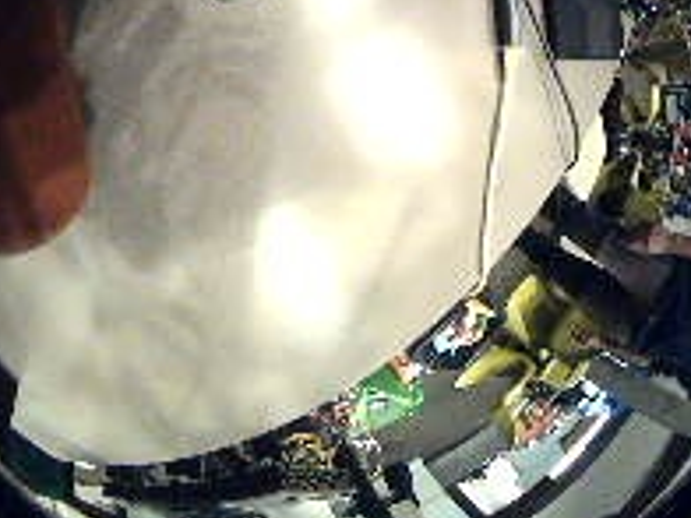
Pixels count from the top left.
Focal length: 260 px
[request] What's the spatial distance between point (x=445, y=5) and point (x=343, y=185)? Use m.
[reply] 0.150 m
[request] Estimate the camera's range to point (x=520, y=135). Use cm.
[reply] 21.1 cm
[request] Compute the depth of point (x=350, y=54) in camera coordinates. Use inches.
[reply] 4.7 in
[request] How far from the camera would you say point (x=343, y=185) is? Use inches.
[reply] 6.5 in
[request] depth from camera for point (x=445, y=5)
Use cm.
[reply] 11.7 cm
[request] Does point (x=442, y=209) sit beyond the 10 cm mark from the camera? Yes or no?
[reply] Yes
